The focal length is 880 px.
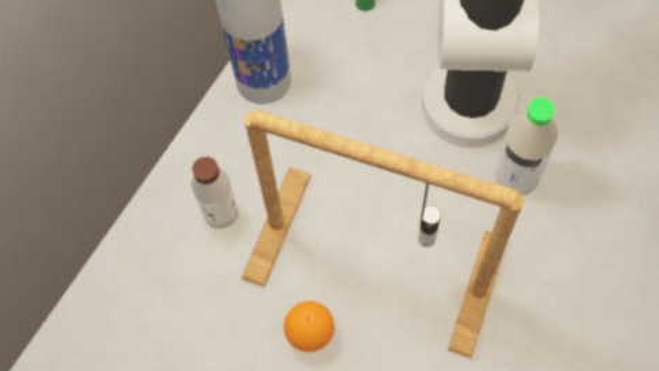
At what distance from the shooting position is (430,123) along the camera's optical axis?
1.15m

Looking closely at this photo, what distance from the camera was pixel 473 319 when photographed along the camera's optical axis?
1041 mm

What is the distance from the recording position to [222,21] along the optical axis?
1.05 m

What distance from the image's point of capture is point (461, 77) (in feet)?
3.48

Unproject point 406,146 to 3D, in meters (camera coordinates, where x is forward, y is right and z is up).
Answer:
(1.156, 0.101, 0.051)

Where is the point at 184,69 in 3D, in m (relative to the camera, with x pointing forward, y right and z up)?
(1.726, -0.283, 0.227)

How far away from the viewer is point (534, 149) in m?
1.01

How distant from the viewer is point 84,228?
5.406ft

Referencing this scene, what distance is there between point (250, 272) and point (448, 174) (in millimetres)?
349

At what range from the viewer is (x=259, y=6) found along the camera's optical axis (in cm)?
101.2

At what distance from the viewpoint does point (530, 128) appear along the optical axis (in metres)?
0.99

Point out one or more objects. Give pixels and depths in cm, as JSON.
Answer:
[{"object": "bottle", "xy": [527, 146], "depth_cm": 100.9}, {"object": "battery", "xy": [429, 226], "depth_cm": 92.6}]
